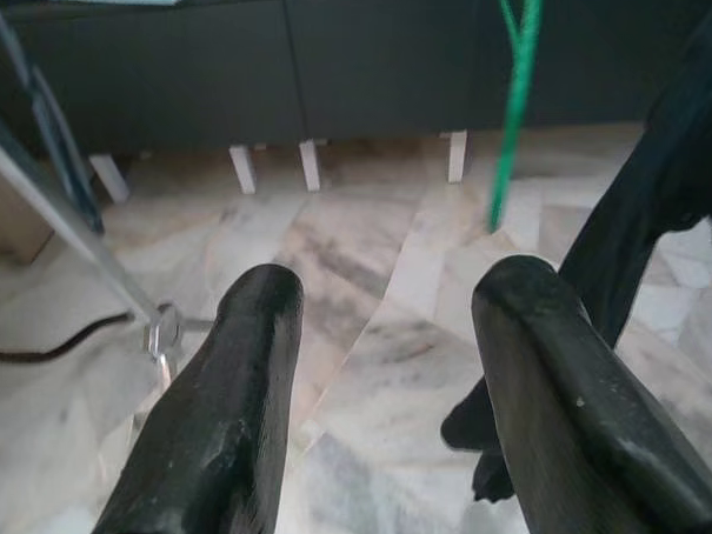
### What's the camera's distance to point column 314, row 407?
From where the picture was taken, point column 314, row 407 is about 88.5 cm away.

### Pick the nearer of point column 454, row 247 and point column 366, row 388.
Of the two, point column 454, row 247 and point column 366, row 388, the one nearest the camera is point column 366, row 388.

### Going by depth from the camera, is point column 363, row 296 the nearer one relative to point column 496, row 324?
Nope.

### How far is point column 285, row 20 from me, looking through this camera?
Seen from the camera, point column 285, row 20 lies at a depth of 94.0 cm.

